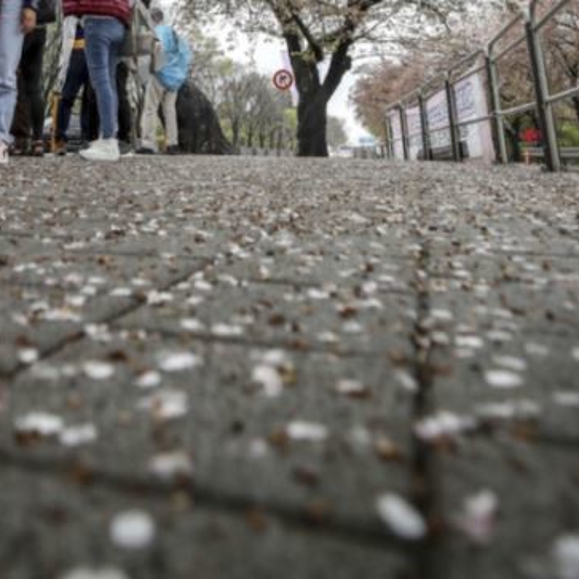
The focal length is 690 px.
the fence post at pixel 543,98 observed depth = 14.2 ft
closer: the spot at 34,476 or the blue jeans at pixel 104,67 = the spot at 34,476
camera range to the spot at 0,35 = 12.7 ft
